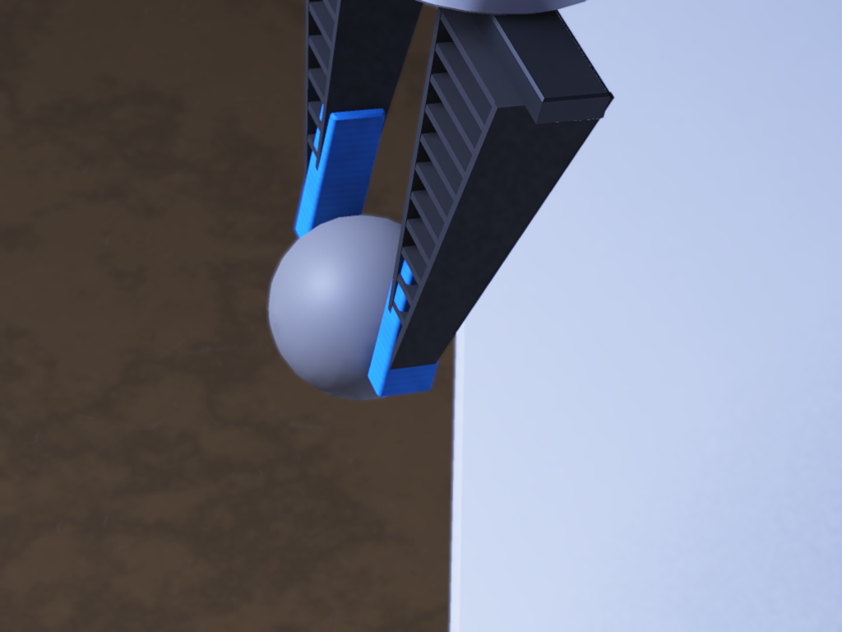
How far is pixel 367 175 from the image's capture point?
60.0 centimetres

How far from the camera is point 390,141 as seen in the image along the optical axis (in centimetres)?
204.6

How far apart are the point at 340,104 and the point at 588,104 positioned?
4.01 inches

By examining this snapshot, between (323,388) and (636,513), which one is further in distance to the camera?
(636,513)

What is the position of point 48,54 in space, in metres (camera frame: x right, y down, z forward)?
(-0.284, -0.199, 2.118)

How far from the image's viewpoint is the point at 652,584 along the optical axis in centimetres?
75.5

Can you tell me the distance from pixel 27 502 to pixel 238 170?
1.182ft

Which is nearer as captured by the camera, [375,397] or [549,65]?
[549,65]

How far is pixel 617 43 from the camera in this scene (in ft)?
3.10

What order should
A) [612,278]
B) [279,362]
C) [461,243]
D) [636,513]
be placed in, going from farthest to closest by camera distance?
[279,362], [612,278], [636,513], [461,243]

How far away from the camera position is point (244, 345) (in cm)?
187.4

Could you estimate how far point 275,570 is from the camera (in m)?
1.72

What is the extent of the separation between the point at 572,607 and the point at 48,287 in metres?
1.21

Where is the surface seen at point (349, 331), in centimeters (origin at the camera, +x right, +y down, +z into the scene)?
(-1.5, 0.3, 57.9)

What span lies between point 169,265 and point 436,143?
1.41 m

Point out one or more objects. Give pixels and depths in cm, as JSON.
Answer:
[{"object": "ball", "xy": [335, 302], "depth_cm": 57.9}]

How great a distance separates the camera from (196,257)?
6.372 feet

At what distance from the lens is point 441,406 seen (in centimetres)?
183.3
